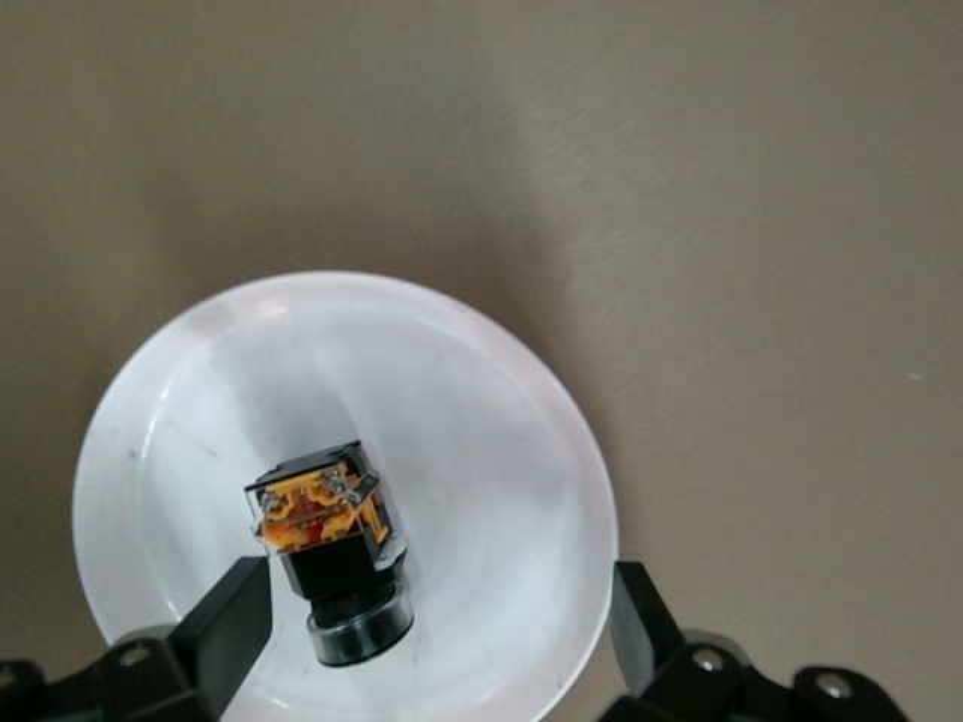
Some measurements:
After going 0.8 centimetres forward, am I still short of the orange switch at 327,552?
Yes
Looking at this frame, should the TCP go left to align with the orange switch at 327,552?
Yes
